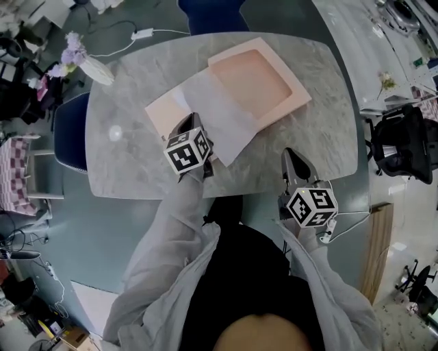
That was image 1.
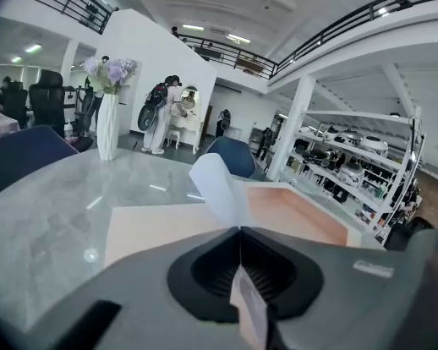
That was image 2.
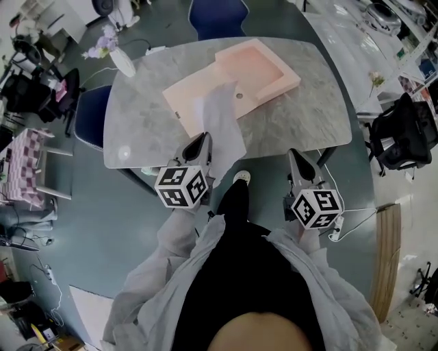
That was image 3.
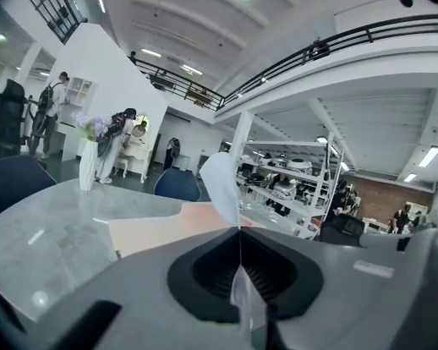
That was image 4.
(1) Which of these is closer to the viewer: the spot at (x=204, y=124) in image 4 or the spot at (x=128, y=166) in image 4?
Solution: spot at (x=128, y=166) in image 4
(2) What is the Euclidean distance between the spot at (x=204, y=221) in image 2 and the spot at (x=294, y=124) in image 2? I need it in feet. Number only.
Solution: 8.6
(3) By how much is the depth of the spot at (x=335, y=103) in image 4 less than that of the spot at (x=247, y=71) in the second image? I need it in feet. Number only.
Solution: 7.6
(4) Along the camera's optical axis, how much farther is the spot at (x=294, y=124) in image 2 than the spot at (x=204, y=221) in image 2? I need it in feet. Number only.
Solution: 6.1
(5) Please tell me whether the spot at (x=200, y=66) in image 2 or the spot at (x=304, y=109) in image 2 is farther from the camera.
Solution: spot at (x=200, y=66) in image 2
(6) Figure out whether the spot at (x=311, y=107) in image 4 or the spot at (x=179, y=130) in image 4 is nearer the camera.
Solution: spot at (x=311, y=107) in image 4
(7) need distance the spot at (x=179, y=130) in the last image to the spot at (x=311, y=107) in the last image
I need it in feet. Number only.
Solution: 16.0
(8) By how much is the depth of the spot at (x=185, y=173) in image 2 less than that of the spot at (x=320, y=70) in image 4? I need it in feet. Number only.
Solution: 2.1
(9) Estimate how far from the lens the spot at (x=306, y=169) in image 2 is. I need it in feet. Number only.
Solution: 8.1
